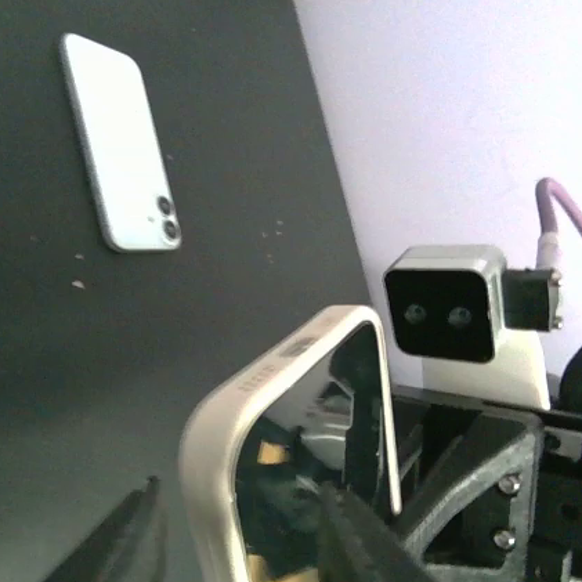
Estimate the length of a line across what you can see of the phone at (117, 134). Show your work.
Actual size ≈ 14.9 cm
Edges: (94, 41), (146, 251)
Size in pixels = sqrt((146 - 94)^2 + (251 - 41)^2) = 216 px
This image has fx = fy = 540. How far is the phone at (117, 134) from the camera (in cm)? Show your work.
Depth = focal length * actual size / size in pixels = 540 * 14.9 / 216 = 37.2 cm
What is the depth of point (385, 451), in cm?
15.5
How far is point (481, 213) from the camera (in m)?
0.719
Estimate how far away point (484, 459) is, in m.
0.181
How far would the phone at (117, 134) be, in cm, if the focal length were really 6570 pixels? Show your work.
Depth = focal length * actual size / size in pixels = 6570 * 14.9 / 216 = 453.2 cm
